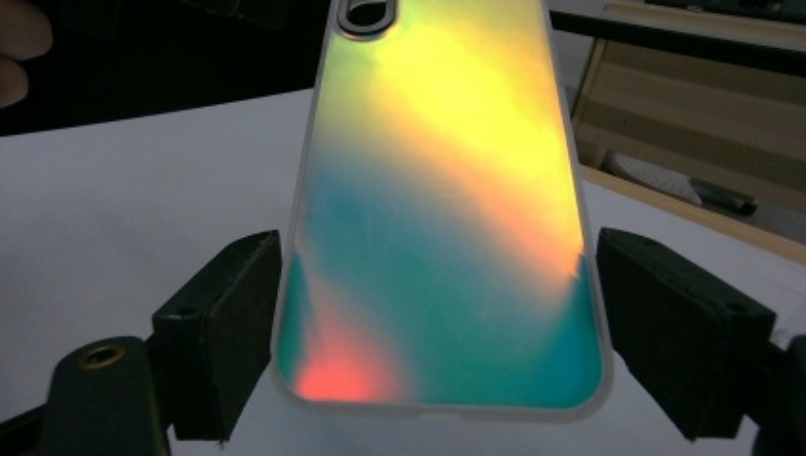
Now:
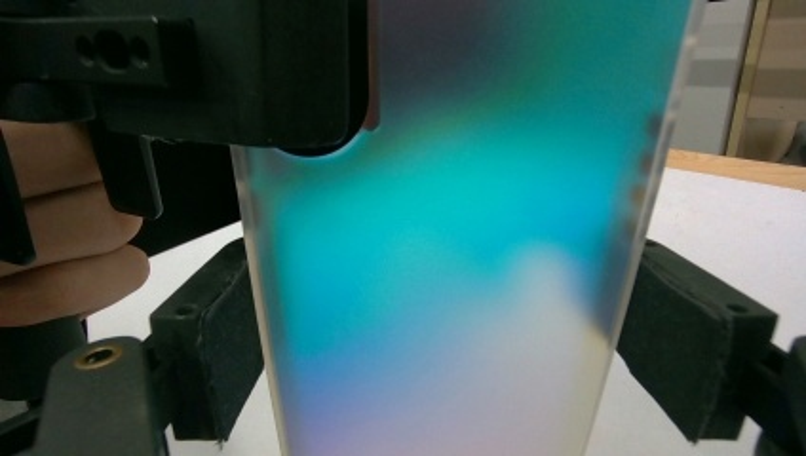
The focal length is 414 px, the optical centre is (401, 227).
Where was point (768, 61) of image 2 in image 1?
[597, 96]
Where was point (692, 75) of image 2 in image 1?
hidden
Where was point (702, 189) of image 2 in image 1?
hidden
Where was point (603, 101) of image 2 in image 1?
out of view
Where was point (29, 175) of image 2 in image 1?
out of view
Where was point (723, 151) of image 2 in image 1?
hidden
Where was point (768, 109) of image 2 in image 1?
[591, 135]
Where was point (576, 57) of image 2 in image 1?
out of view
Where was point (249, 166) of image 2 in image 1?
moved
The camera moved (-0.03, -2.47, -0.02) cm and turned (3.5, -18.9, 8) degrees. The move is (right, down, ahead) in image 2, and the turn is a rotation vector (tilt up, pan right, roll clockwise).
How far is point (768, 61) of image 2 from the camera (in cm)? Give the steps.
Same point in image 1: (597, 96)
Lens distortion: small
With the camera's turn undone = (597, 96) rotated by (-3.5, 18.9, -8) degrees = (770, 53)
Shift in y = 53 - 61 = -8 px, too small to triangulate
Depth ~ 111.0 cm
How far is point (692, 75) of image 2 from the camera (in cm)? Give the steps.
Same point in image 1: hidden, so can't triangulate
Depth ~ 123.8 cm
